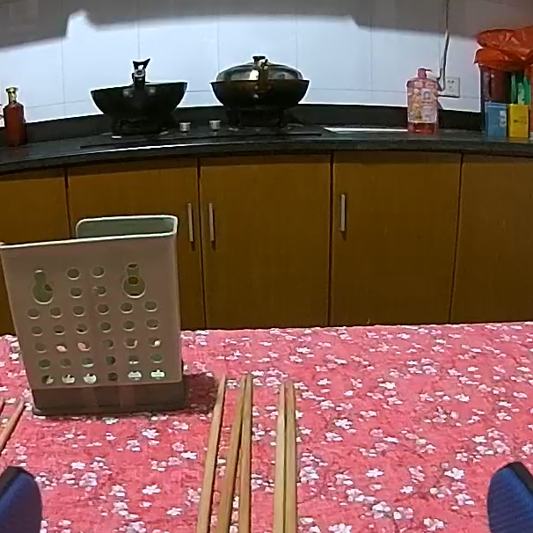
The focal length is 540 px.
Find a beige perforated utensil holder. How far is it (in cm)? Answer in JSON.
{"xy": [94, 302], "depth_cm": 37.9}
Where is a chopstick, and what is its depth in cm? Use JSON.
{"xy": [216, 417], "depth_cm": 40.2}
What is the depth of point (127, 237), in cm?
36.1
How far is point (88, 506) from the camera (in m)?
0.311
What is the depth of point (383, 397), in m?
0.439
